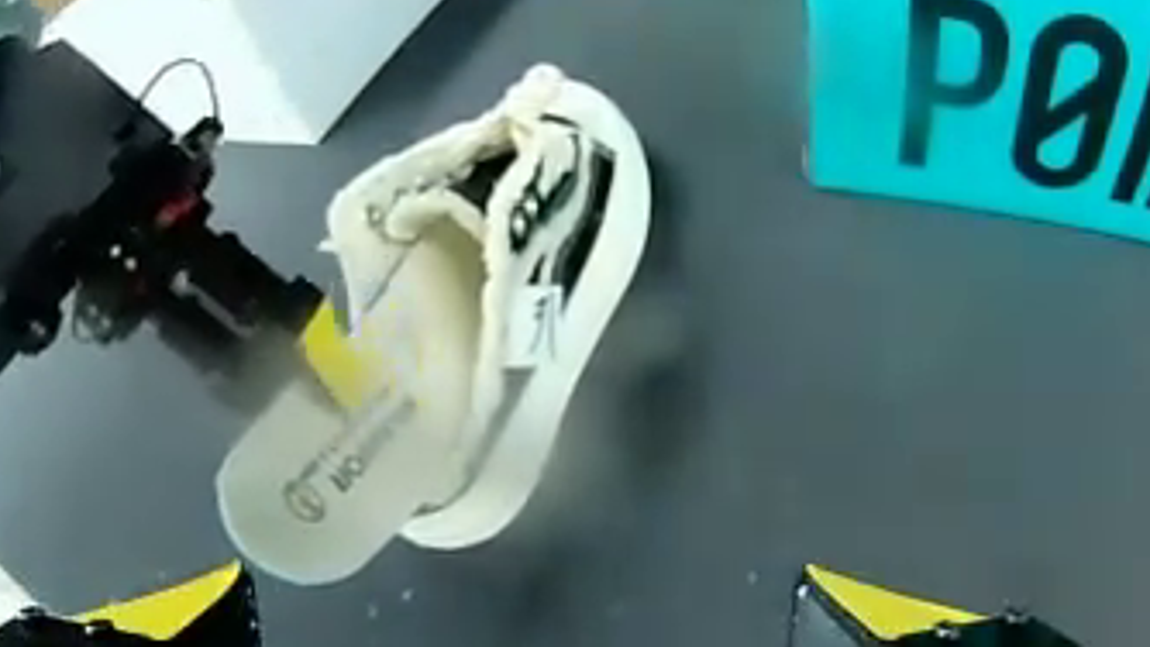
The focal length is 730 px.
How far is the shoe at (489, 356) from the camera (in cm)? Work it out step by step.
Real span ≈ 10.8 cm
Edges: (344, 289), (569, 393)
Apparent span = sqrt((569 - 344)^2 + (393 - 289)^2) = 248 px
Distance from the camera = focal length * real span / apparent span = 730 * 10.8 / 248 = 31.8 cm
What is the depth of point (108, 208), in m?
0.207
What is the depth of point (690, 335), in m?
0.339
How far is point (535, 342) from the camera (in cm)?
30.2
